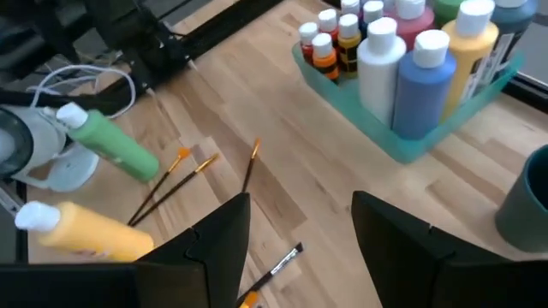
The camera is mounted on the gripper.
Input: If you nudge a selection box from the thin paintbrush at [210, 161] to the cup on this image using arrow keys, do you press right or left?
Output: right
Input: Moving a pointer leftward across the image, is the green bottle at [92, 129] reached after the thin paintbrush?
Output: yes
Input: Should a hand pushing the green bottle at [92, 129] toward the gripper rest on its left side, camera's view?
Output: yes
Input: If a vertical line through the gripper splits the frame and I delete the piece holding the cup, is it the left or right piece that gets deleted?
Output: right
